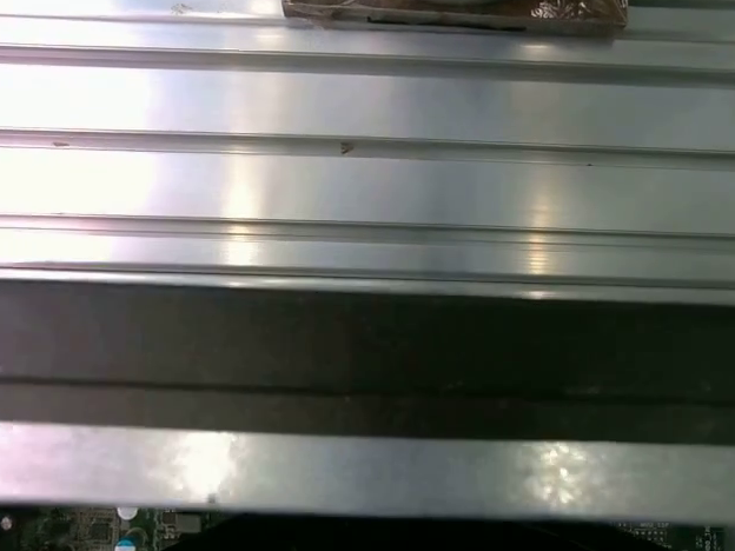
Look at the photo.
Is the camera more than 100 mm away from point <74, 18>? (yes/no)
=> yes
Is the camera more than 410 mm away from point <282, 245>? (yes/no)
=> no
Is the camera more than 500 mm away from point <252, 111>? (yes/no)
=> no
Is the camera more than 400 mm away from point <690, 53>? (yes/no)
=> no
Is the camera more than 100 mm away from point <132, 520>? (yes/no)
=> yes
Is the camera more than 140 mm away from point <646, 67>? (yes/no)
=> yes
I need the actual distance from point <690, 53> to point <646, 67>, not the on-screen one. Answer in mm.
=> 22 mm
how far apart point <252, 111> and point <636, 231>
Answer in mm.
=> 189 mm
